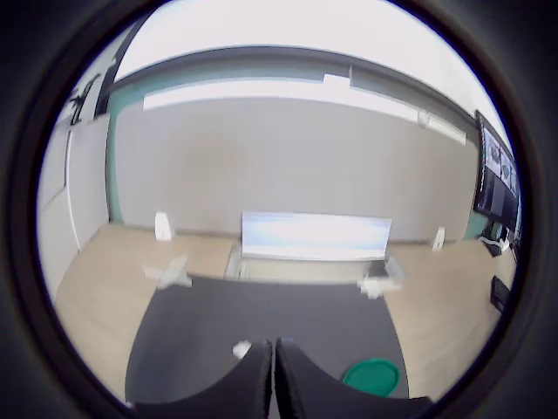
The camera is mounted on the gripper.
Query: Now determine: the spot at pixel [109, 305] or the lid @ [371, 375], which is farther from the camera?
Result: The more distant is the spot at pixel [109, 305].
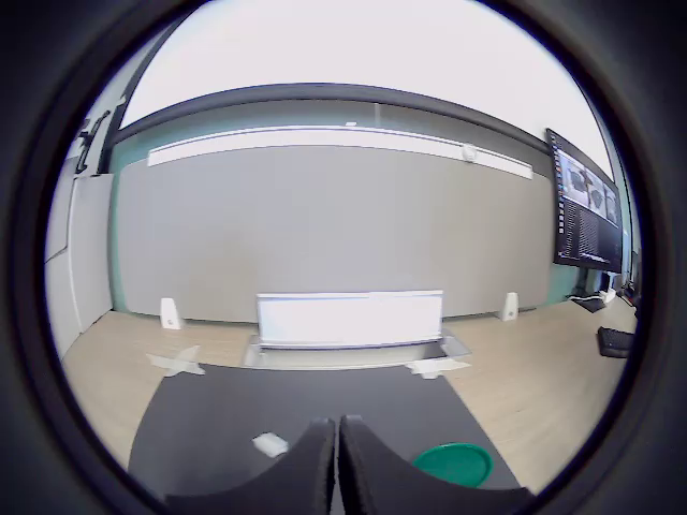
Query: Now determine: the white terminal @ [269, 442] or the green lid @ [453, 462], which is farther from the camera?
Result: The more distant is the white terminal.
